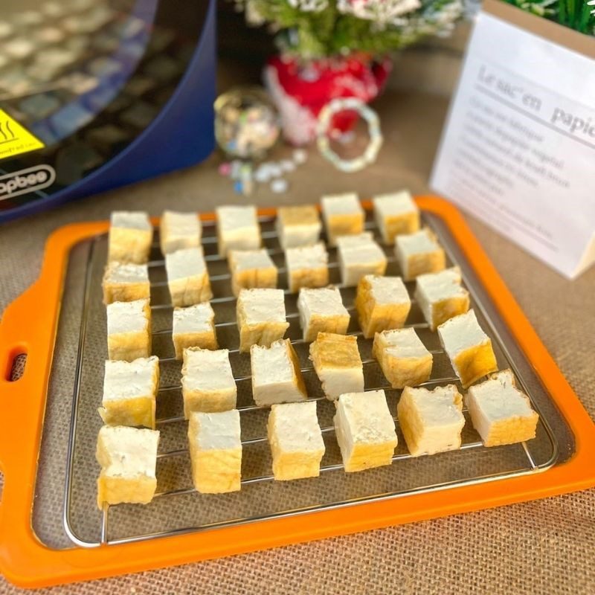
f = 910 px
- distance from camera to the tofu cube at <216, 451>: 420 millimetres
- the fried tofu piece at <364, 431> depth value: 430 millimetres
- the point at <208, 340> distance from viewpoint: 473 millimetres
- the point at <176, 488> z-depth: 436 millimetres
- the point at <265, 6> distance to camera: 550 millimetres
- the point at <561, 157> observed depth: 509 millimetres
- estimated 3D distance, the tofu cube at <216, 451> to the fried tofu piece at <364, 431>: 71 millimetres
